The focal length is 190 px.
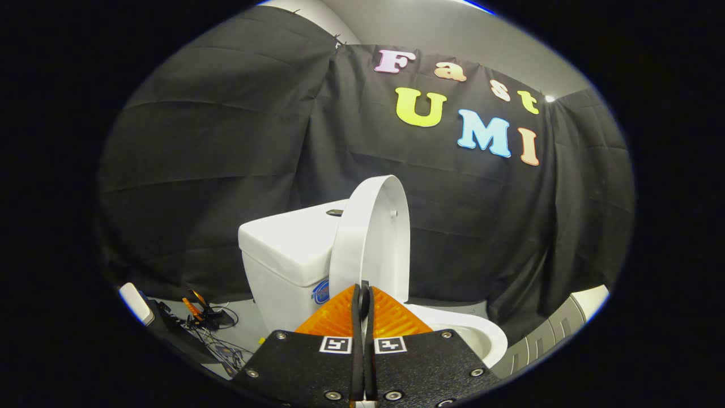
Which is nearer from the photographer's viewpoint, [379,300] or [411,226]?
[379,300]

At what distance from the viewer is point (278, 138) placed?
2.585 ft

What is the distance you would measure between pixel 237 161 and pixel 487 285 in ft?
5.325

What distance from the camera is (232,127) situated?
54.4 cm

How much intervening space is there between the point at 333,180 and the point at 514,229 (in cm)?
115.9

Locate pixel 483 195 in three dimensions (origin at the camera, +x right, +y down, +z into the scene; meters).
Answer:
(0.674, -0.108, 0.925)

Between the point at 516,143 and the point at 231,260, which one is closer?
the point at 231,260

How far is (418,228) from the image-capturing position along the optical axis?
3.297ft

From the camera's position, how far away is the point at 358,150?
0.995 metres

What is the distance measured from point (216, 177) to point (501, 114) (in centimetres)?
166.3

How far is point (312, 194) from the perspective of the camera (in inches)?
39.55

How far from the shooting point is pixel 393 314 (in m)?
0.098

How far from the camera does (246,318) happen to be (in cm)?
54.9

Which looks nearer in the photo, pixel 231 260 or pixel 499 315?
pixel 231 260

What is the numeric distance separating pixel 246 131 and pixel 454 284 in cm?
148.3

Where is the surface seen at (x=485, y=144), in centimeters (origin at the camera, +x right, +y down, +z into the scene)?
(71.7, -46.7, 90.1)

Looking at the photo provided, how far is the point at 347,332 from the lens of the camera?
0.266 feet

